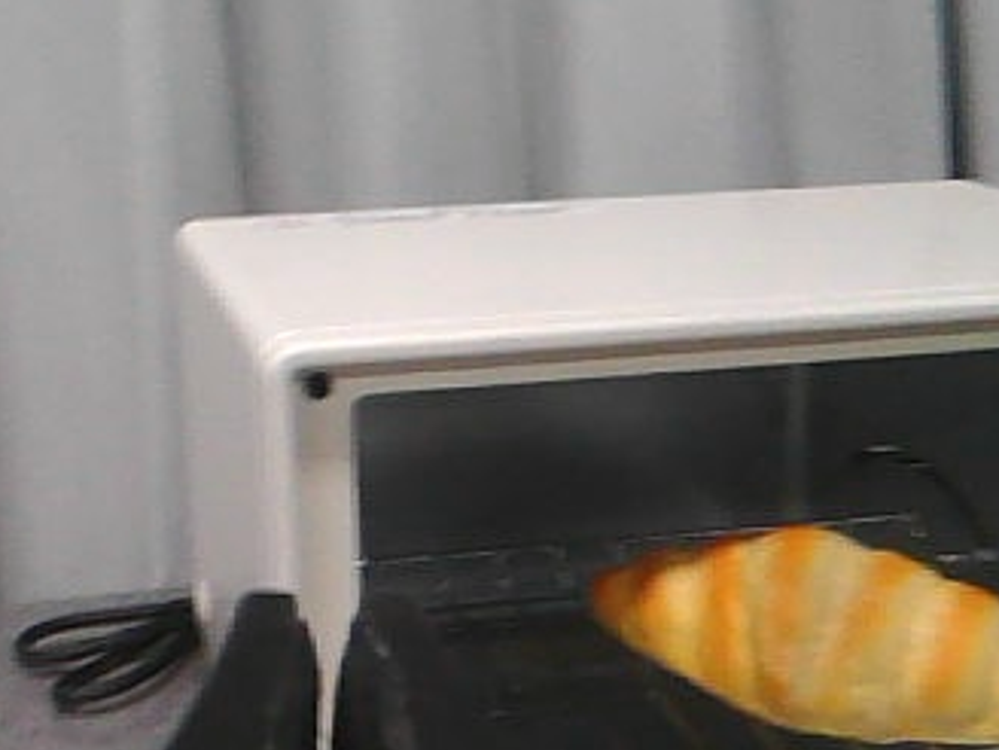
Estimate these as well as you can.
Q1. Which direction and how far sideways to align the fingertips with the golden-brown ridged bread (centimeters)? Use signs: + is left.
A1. -15

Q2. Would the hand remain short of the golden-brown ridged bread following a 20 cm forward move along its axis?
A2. yes

